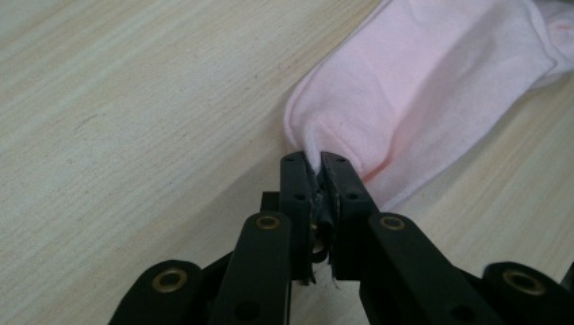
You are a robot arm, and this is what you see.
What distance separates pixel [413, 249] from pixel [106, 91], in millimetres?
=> 119
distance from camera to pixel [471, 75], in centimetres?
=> 11.9
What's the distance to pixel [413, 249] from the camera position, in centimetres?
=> 6.2
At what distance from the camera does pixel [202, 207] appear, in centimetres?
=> 10.9
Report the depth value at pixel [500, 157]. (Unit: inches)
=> 5.3
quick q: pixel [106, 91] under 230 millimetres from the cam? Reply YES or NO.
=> YES.
